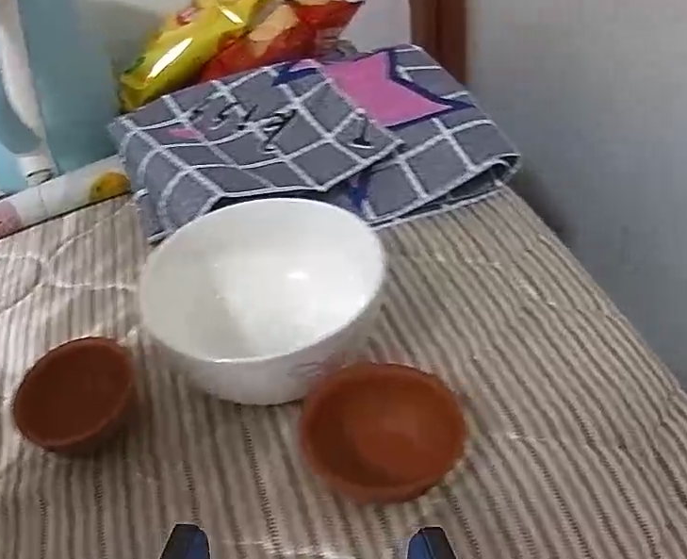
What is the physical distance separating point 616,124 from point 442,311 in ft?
0.864

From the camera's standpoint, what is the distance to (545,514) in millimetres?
231

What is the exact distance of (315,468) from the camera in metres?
0.226

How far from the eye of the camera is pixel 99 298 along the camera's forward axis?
1.188ft

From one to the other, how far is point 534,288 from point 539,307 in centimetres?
2.0

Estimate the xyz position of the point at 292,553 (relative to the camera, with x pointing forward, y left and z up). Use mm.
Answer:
(224, 21, -114)

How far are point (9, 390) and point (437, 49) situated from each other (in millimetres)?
591

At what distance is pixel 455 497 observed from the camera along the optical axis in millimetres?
240

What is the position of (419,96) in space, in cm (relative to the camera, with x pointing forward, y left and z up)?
(44.1, -6.0, 14.6)

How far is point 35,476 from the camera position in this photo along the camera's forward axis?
0.258 m

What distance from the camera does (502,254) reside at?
370 mm

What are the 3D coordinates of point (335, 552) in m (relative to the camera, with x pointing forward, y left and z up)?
(0.224, 0.002, -0.113)

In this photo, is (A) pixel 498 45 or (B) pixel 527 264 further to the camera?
(A) pixel 498 45

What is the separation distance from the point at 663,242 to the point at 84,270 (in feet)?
1.481

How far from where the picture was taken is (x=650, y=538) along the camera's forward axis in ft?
0.711

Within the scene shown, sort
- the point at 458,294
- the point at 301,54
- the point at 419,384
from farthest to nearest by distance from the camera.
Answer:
the point at 301,54 → the point at 458,294 → the point at 419,384

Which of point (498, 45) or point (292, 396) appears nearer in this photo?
point (292, 396)

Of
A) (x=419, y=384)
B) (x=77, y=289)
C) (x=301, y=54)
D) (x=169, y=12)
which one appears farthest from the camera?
(x=169, y=12)

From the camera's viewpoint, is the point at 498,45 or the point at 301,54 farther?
the point at 498,45

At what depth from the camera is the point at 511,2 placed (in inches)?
20.93

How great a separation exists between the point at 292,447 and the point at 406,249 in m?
0.162

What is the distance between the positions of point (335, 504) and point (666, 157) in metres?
0.364

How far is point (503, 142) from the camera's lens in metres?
0.397
